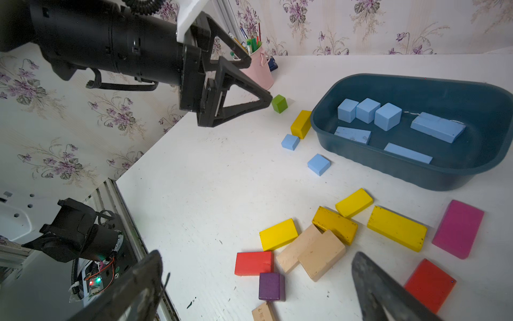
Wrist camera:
For alignment with the magenta brick at x=458, y=229, is a left correction of the hand required?
No.
Tell me the along-axis distance from the gripper's tips to the magenta brick at x=458, y=229. [millimeters] A rough figure will do.
Around 100 millimetres.
